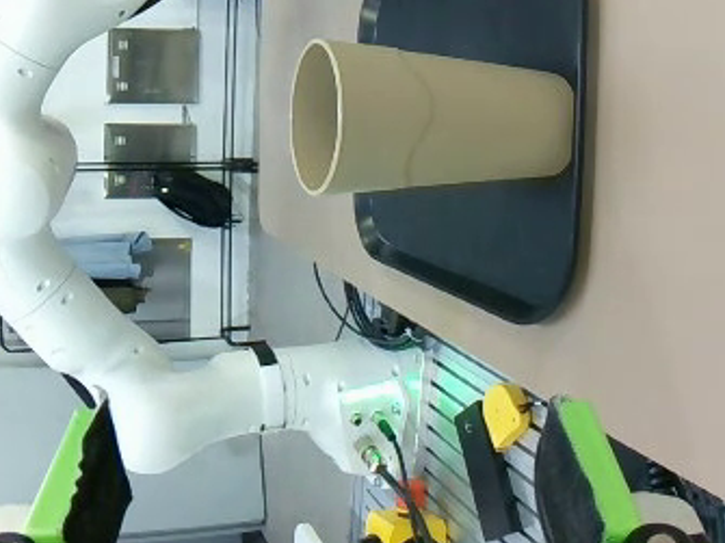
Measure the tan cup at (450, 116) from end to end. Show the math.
Real size ≈ 16.8 cm
Edges: (291, 116), (572, 116)
Size in the image = 572 − 291 = 281 px
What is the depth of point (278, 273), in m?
3.928
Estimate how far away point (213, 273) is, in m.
4.227
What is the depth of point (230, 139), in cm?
422.3
